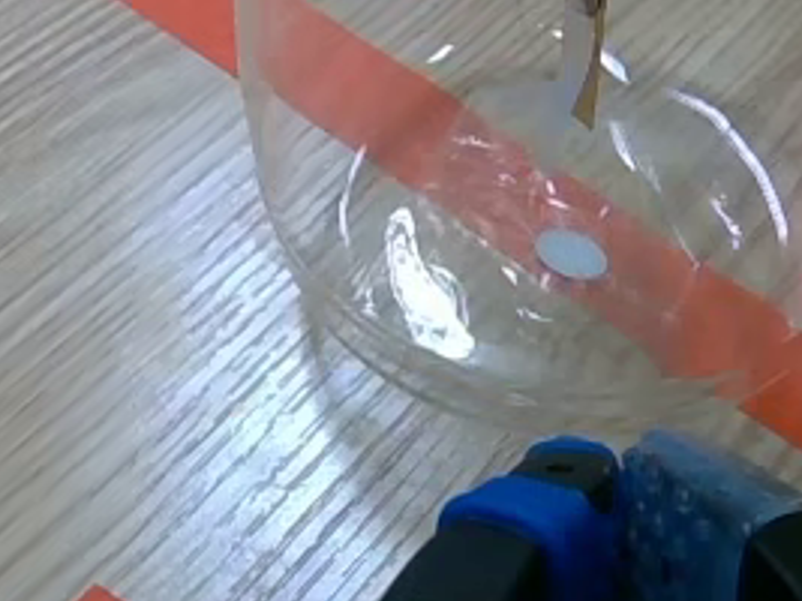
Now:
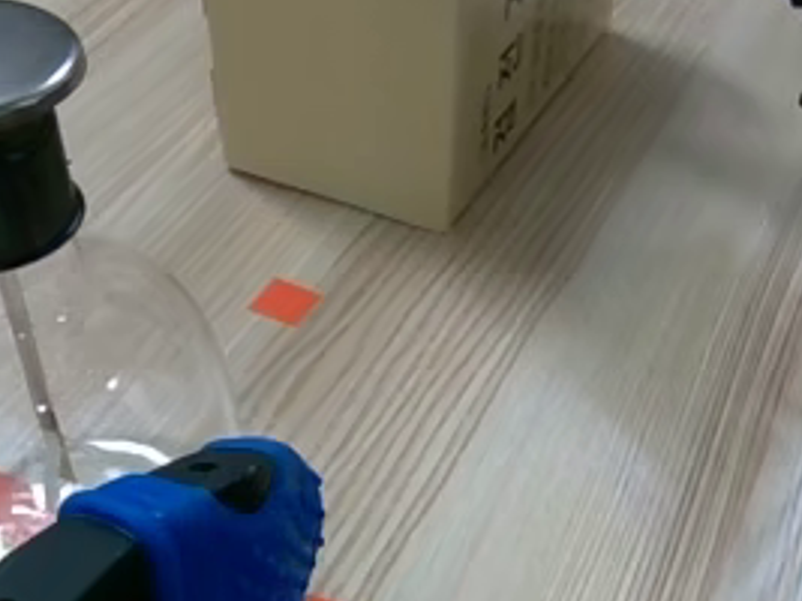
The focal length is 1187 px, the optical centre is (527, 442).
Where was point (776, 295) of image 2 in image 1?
out of view
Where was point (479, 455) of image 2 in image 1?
out of view
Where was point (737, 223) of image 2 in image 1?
out of view
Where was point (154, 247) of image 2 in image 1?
out of view
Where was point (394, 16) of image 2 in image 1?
out of view
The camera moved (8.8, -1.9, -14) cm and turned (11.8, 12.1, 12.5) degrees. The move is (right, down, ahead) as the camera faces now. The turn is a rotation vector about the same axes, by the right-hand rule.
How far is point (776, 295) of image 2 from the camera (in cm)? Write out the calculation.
In image 1: out of view, so can't triangulate
Depth ≈ 42.9 cm
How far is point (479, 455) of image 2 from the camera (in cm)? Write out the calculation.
In image 1: out of view, so can't triangulate
Depth ≈ 37.0 cm
